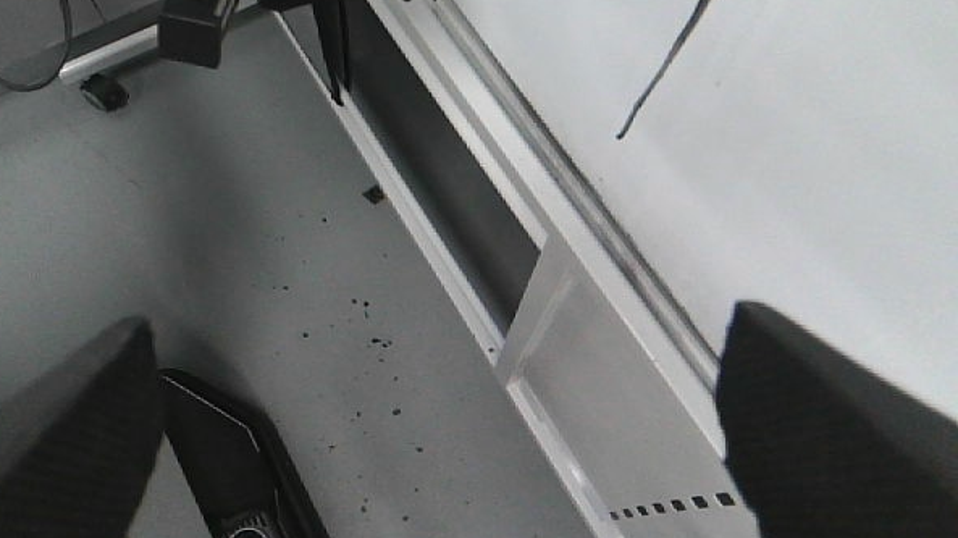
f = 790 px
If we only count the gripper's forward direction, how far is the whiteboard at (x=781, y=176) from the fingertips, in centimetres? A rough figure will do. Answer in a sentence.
The forward offset of the whiteboard from the gripper's fingertips along the approach axis is 10 centimetres.
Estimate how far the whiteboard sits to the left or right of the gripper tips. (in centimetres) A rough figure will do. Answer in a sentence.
I need to move sideways to line up with the whiteboard, and the move is 9 centimetres to the right.
